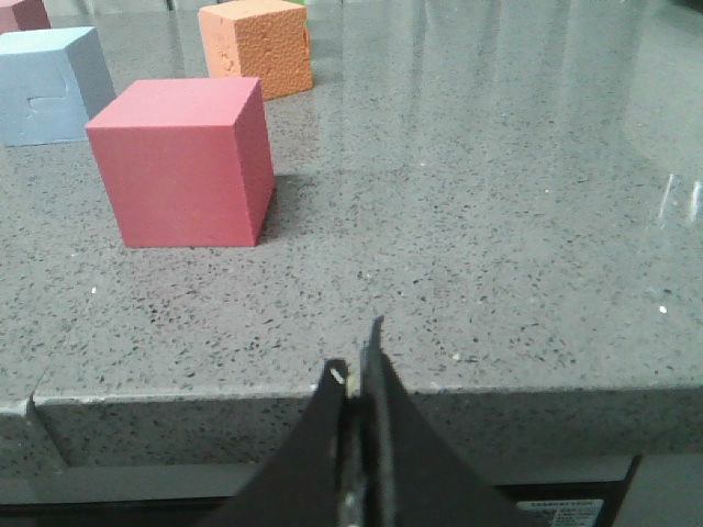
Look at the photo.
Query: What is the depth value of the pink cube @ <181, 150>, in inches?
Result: approx. 8.9 in
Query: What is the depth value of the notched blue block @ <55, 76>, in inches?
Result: approx. 13.6 in
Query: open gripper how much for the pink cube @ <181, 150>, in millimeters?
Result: approx. 80 mm
